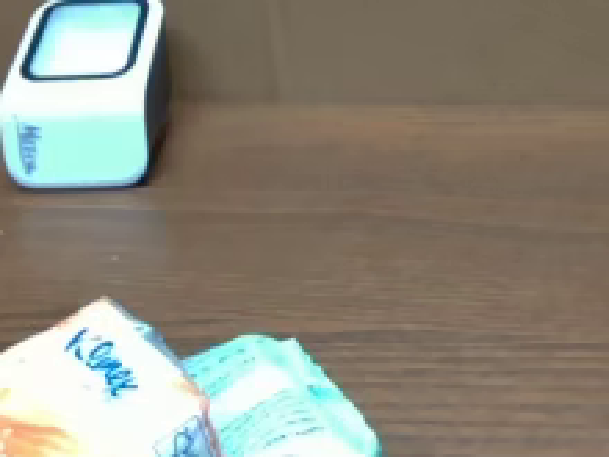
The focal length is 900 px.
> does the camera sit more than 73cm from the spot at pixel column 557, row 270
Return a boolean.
false
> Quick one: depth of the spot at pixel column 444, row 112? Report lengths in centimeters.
61.9cm
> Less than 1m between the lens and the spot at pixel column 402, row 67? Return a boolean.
true
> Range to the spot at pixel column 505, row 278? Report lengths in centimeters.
44.5cm
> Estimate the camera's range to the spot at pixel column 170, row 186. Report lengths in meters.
0.554m
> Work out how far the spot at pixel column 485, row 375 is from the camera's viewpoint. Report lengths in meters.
0.387m
